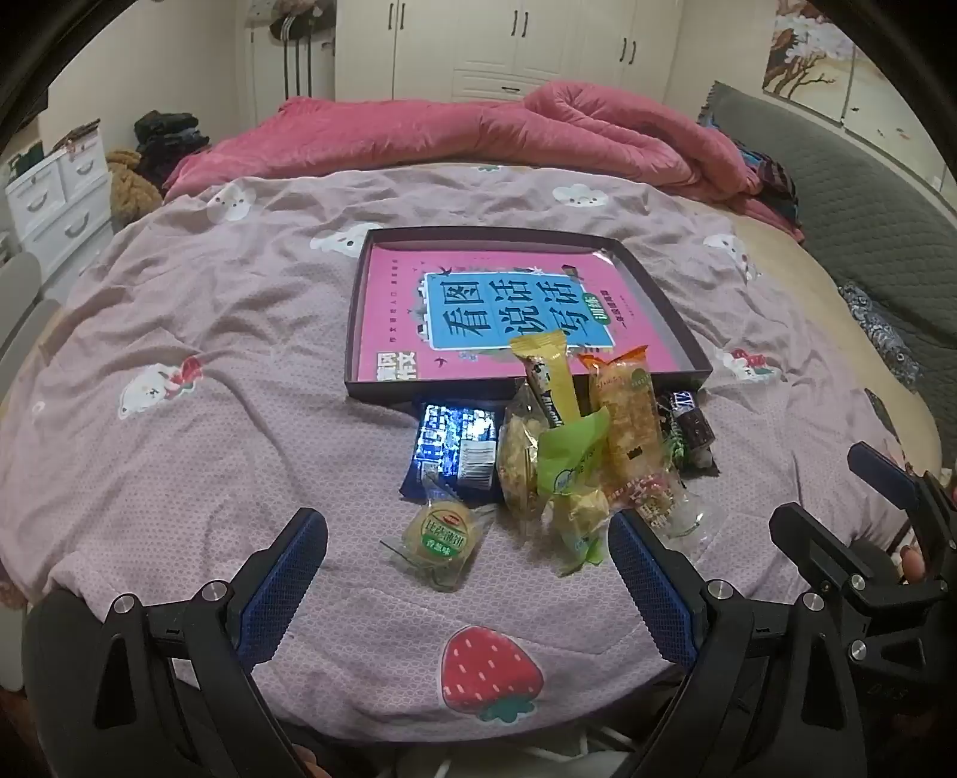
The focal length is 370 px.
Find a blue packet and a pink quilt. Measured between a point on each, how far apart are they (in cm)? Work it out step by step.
Blue packet: at (456, 441), depth ≈ 22.2 cm
Pink quilt: at (383, 136), depth ≈ 57.2 cm
Gap in the image plane ≈ 58.7 cm
Depth gap = 57.2 - 22.2 = 35.0 cm
Total distance = sqrt(gap in the image plane^2 + depth gap^2) = sqrt(58.7^2 + 35.0^2) = 68.3 cm
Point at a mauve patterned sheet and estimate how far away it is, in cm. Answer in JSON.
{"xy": [224, 479], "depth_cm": 20.2}
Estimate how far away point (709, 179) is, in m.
0.81
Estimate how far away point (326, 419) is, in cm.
23.1
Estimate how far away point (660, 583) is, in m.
0.07
